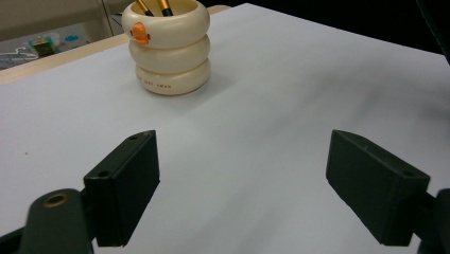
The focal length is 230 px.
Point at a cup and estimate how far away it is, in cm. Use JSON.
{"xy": [169, 44], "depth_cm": 24.9}
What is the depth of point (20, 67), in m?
0.397
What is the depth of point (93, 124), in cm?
26.4
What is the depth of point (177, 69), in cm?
27.3
